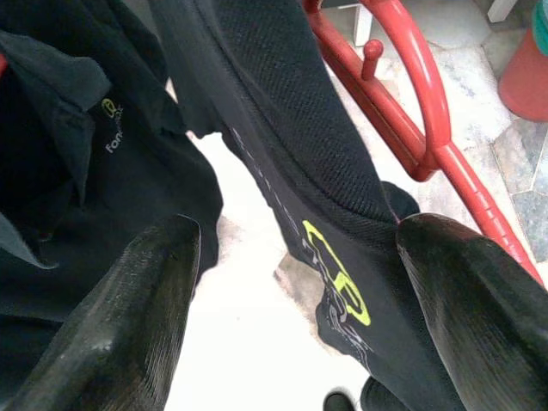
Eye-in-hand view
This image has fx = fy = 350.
Q1. Does the surface at (364, 154) sit beyond the 4 centimetres mark from the camera? Reply YES or NO.
A1. YES.

Q2. Between the surface at (501, 266) and the surface at (501, 56), which is further from where the shot was taken?
A2. The surface at (501, 56).

Q3. Distance of the surface at (365, 88) from the lens? Roughly is fine. Write numbers in words.
A3. Twelve centimetres.

Q4. Please report the distance between the lens and the surface at (294, 320). Roughly is fine. Write numbers in words.
A4. Eighty centimetres.

